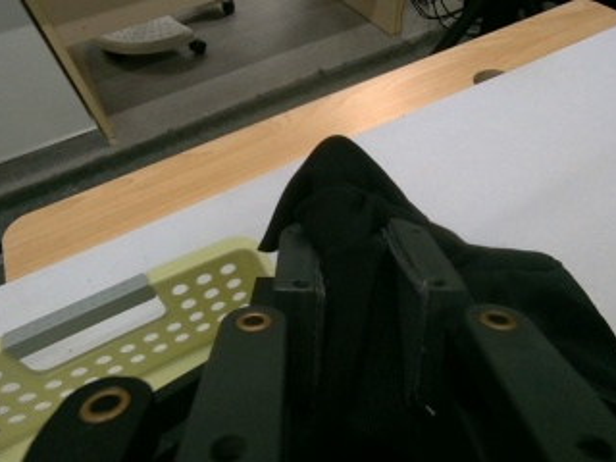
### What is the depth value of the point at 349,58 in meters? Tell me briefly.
1.57 m or so.

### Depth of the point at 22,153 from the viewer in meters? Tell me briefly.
1.25 m, roughly.

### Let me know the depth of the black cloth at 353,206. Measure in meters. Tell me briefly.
Approximately 0.12 m.

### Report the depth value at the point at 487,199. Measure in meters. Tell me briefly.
It's 0.36 m away.

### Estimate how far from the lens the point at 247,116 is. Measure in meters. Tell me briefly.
Maybe 1.41 m.

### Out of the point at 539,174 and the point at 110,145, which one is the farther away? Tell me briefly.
The point at 110,145 is deeper.

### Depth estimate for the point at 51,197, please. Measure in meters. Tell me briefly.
Approximately 1.24 m.

